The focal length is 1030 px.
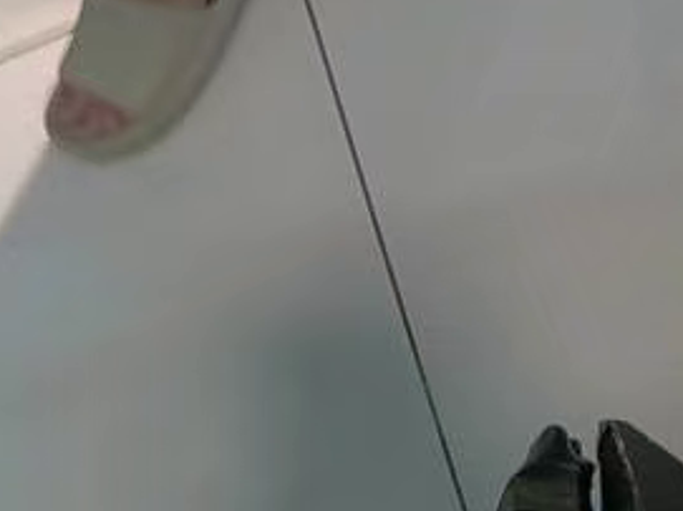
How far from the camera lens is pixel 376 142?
0.752 meters

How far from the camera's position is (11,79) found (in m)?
0.869

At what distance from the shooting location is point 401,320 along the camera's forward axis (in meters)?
0.714

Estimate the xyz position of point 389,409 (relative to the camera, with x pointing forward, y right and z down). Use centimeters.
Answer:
(70.2, 3.3, 10.5)

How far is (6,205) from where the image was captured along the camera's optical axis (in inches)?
33.24

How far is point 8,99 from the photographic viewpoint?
865mm

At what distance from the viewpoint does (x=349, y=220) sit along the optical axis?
745 mm

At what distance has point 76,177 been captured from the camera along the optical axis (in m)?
0.829

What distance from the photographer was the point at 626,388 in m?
0.641

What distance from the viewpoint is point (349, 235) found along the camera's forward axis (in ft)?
2.435
